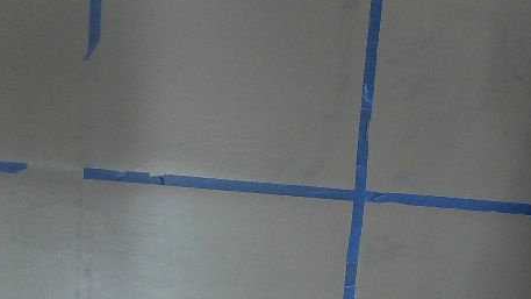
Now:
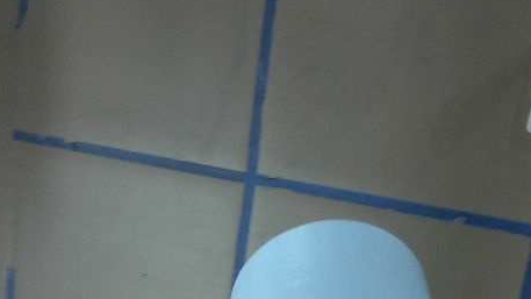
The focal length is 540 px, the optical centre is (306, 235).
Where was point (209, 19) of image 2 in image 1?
[311, 46]
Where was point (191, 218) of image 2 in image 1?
[297, 240]
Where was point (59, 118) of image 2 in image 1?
[142, 152]
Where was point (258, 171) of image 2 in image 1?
[366, 188]
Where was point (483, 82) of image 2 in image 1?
out of view
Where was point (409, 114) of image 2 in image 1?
[506, 126]
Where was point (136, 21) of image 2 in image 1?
[231, 50]
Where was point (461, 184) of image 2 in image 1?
out of view
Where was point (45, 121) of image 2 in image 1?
[124, 157]
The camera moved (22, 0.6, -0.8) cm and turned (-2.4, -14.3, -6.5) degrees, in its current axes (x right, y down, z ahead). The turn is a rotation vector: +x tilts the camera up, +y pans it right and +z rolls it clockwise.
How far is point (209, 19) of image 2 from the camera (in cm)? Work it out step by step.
Same point in image 1: (311, 46)
Lens distortion: small
With the camera's turn undone = (311, 46) rotated by (2.4, 14.3, 6.5) degrees = (474, 22)
Disparity in x = 474 - 209 = 265 px
Pixels from centre = 474 - 306 = 168 px
Depth = (focal length * move right - pixels from centre * move ahead) / disparity = (540 * 22 - 168 * (-0.8)) / 265 = (11880 - (-134.4)) / 265 = 12014.4 / 265 = 45.3 cm
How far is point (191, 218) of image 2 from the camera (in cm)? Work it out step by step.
Same point in image 1: (297, 240)
Lens distortion: small
With the camera's turn undone = (297, 240) rotated by (2.4, 14.3, 6.5) degrees = (435, 224)
Disparity in x = 435 - 191 = 244 px
Pixels from centre = 435 - 306 = 129 px
Depth = (focal length * move right - pixels from centre * move ahead) / disparity = (540 * 22 - 129 * (-0.8)) / 244 = (11880 - (-103.2)) / 244 = 11983.2 / 244 = 49.1 cm
